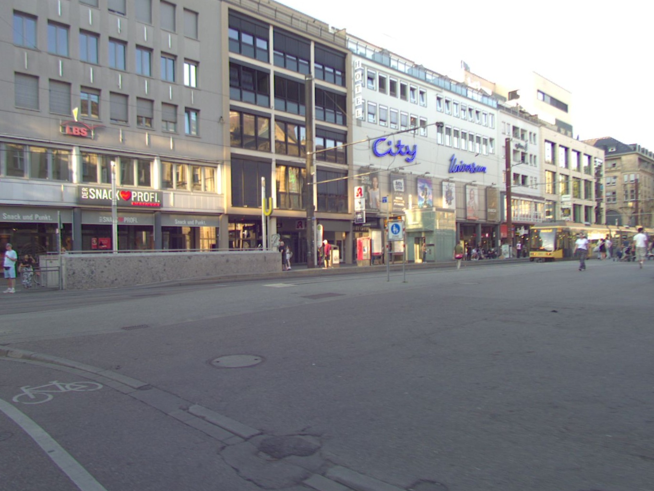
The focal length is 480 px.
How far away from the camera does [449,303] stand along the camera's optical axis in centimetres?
1114

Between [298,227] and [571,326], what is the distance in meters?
33.2

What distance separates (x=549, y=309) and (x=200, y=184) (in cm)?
2894

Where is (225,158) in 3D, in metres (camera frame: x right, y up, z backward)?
(-7.11, 5.91, -32.93)

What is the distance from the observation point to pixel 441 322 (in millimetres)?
8516

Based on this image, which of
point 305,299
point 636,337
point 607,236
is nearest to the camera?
point 636,337

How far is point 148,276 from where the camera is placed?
21.3m

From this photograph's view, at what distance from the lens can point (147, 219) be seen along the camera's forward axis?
29259 millimetres

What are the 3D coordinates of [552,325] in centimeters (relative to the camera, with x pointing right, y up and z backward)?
(356, -123, -799)

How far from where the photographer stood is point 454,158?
55945 mm

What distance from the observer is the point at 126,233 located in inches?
1284

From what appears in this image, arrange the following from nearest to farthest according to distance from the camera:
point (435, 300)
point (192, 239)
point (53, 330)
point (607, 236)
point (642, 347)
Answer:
point (642, 347) < point (53, 330) < point (435, 300) < point (192, 239) < point (607, 236)

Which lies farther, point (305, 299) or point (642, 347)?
point (305, 299)

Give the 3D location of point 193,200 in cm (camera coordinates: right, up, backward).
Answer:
(-893, 289, -3118)

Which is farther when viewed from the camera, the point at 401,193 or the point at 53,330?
the point at 401,193

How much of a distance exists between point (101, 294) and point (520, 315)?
1458 centimetres

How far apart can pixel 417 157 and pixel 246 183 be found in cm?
2258

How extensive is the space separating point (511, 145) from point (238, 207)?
1824 inches

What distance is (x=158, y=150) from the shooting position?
2950 centimetres

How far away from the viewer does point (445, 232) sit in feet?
136

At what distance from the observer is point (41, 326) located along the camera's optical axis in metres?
8.62

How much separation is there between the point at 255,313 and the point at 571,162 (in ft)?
274

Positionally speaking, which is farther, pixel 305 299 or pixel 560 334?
pixel 305 299
